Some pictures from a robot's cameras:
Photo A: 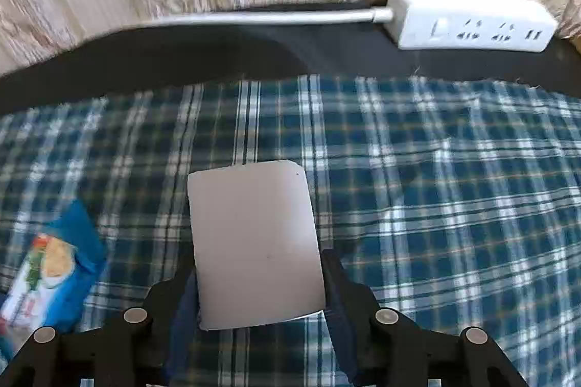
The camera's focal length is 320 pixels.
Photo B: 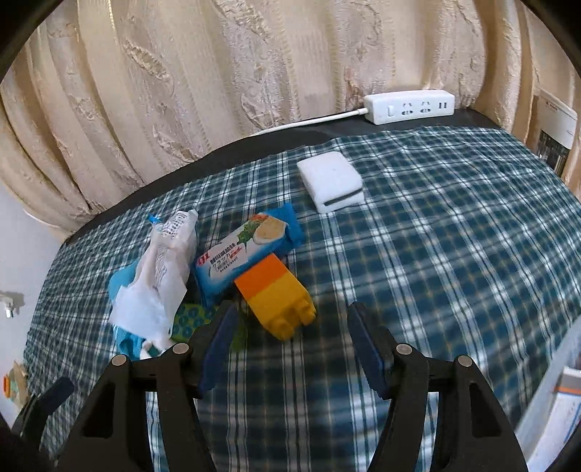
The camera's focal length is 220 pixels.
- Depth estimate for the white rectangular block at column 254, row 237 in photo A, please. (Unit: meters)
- 0.105 m
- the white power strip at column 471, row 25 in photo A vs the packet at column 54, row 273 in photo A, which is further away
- The white power strip
